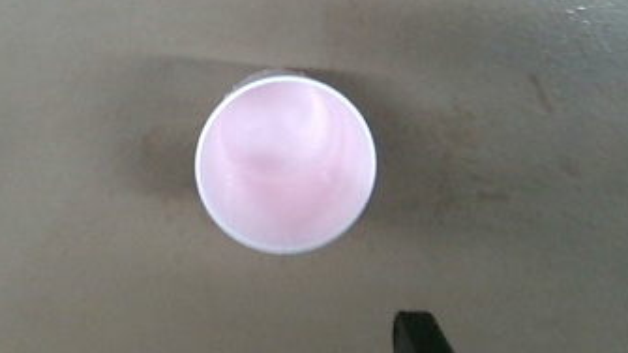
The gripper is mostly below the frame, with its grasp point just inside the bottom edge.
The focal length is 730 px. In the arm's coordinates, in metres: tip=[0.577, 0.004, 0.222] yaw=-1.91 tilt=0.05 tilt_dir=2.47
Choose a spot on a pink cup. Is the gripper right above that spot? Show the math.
Pink cup: at (285, 151)
Where the gripper would land: (215, 134)
Offset right in the image ≈ 0.037 m
Offset up in the image ≈ -0.009 m
Image right, in the arm's axes = (cos(yaw), sin(yaw)) = (cos(-1.91), sin(-1.91)) = (-0.333, -0.943)
Image up, in the arm's axes = (-sin(yaw), cos(yaw)) = (0.943, -0.333)
Move = offset right * image right + offset up * image up = 0.037 * (-0.333, -0.943) + (-0.009) * (0.943, -0.333) = (-0.021, -0.032) m
Target = tip + move = (0.577, 0.004) + (-0.021, -0.032) = (0.556, -0.028) m
Distance to move = sqrt((-0.021)^2 + (-0.032)^2) = 0.038 m
Lined up (within 0.02 m)? 0.038 >= 0.02, so no
